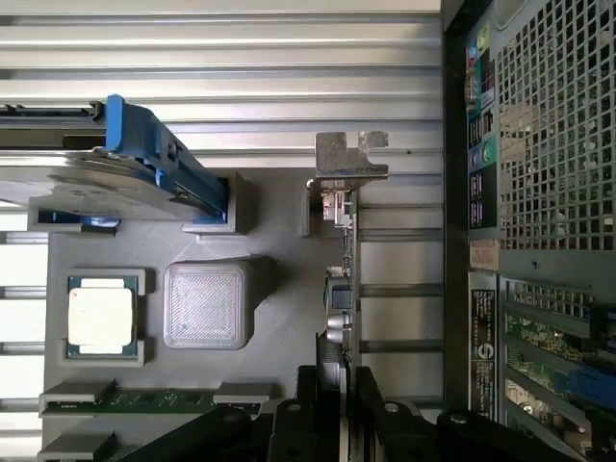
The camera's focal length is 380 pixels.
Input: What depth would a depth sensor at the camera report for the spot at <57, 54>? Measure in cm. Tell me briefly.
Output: Maybe 27.5 centimetres.
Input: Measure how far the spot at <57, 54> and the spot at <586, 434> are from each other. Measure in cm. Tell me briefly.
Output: That's roughly 38.0 centimetres.
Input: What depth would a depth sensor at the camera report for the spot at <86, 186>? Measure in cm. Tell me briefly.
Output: It's roughly 14.6 centimetres from the lens.
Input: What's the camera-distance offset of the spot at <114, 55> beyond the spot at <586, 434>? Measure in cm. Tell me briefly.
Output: By about 13.3 centimetres.
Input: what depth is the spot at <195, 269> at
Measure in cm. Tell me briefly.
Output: 12.0 centimetres from the camera.
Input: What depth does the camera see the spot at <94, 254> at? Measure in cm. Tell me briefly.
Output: Its depth is about 25.9 centimetres.
